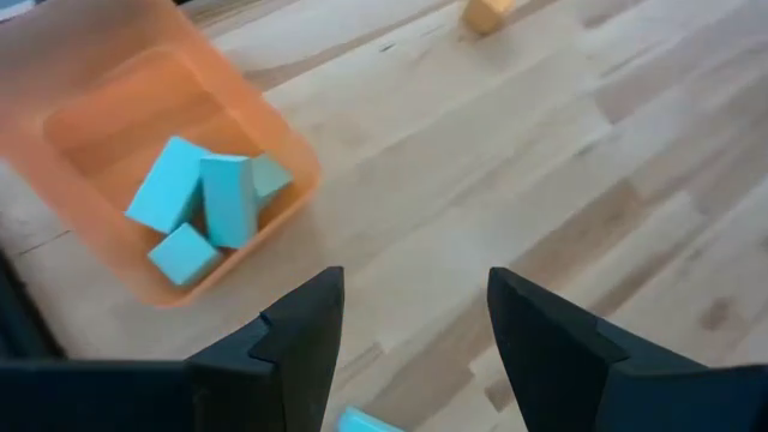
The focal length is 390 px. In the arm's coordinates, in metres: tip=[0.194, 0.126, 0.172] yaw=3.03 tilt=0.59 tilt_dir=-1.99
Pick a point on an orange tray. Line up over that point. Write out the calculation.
Orange tray: pixel (96, 144)
Spot straight below the gripper: (351, 297)
Gap right in the image ≈ -0.186 m
Gap up in the image ≈ 0.107 m
Image right, in the arm's axes = (cos(yaw), sin(yaw)) = (cos(3.03), sin(3.03)) = (-0.994, 0.111)
Image up, in the arm's axes = (-sin(yaw), cos(yaw)) = (-0.111, -0.994)
Move = gap right × image right + gap up × image up = -0.186 × (-0.994, 0.111) + 0.107 × (-0.111, -0.994) = (0.173, -0.127) m
Target = tip + move = (0.194, 0.126) + (0.173, -0.127) = (0.367, -0.001) m
Length of the move = √(0.173² + (-0.127)²) = 0.215 m
Lined up before moving (within 0.02 m)? 0.215 ≥ 0.02, so no
